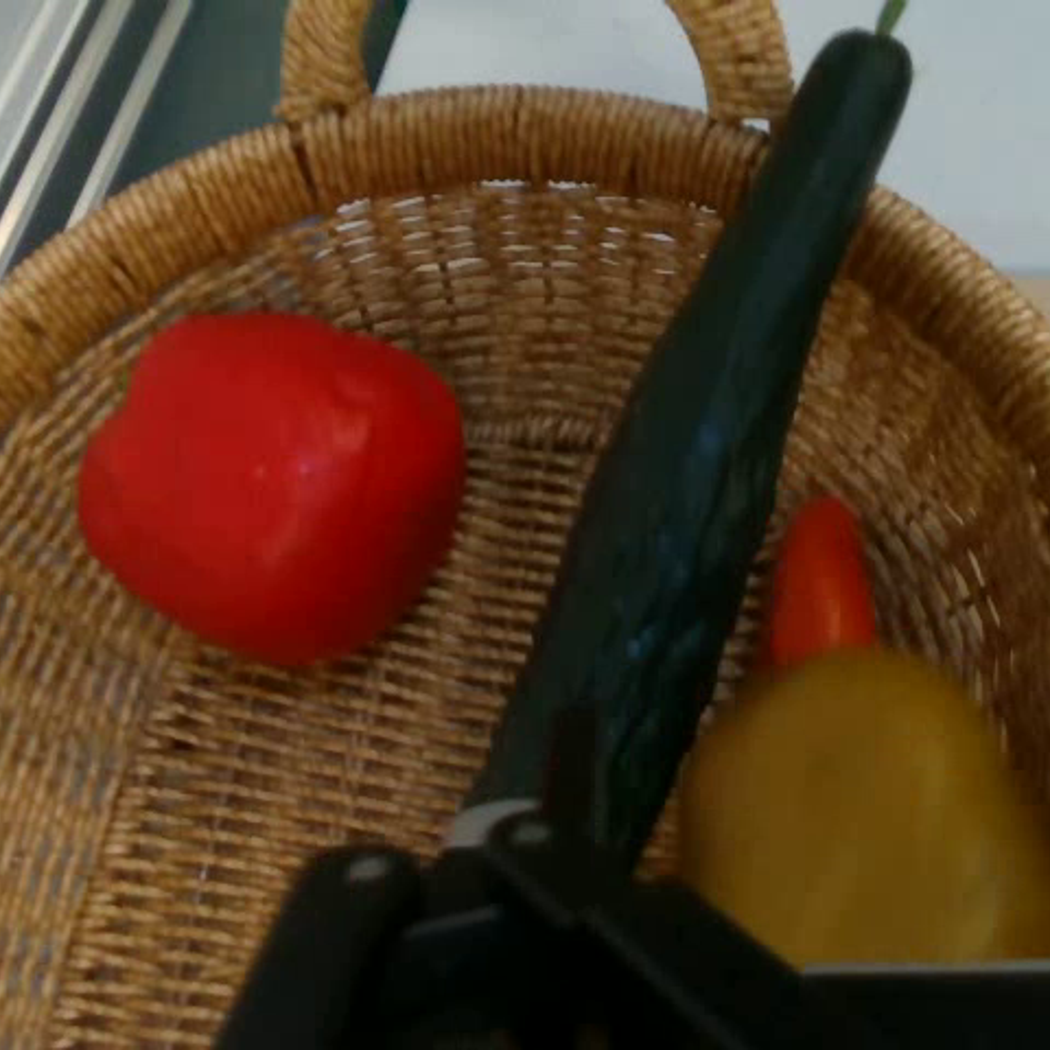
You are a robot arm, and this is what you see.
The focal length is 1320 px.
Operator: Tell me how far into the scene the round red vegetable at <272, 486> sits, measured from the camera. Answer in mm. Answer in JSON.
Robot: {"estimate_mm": 253}
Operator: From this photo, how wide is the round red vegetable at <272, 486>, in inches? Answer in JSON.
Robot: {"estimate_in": 2.9}
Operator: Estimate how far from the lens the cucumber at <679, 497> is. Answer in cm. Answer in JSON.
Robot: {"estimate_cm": 22.8}
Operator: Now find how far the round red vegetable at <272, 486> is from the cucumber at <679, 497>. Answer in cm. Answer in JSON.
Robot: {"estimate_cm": 8.0}
